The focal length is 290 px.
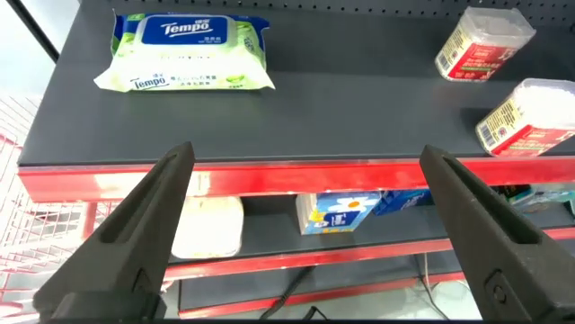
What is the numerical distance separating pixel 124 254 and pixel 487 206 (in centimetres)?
10.7

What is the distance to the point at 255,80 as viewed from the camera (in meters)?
0.357

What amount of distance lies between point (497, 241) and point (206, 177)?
0.289 m

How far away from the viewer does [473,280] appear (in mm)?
91

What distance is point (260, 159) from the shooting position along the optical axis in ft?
1.108

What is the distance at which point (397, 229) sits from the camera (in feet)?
2.578

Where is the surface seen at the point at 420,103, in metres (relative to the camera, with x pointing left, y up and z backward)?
(-0.191, 0.090, -0.421)

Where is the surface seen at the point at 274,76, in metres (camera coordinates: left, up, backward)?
(0.017, 0.126, -0.411)

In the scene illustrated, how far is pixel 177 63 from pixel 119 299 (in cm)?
32.2

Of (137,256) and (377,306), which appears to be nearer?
(137,256)

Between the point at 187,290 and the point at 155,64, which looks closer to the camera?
the point at 155,64

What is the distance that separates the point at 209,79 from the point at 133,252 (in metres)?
0.309

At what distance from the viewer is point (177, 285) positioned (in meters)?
1.097

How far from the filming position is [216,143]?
340mm

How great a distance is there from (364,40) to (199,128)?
31.1cm

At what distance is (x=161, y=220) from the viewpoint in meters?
0.093

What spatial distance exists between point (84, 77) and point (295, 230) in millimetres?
539

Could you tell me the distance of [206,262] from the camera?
2.237ft

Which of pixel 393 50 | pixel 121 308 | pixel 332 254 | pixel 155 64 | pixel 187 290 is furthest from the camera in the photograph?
pixel 187 290

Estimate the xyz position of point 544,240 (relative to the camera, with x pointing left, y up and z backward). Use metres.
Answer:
(-0.069, -0.020, -0.079)

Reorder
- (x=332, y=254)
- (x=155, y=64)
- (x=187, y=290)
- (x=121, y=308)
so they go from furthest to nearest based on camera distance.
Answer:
1. (x=187, y=290)
2. (x=332, y=254)
3. (x=155, y=64)
4. (x=121, y=308)

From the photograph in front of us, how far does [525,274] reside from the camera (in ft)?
0.231

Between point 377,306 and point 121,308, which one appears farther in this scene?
point 377,306
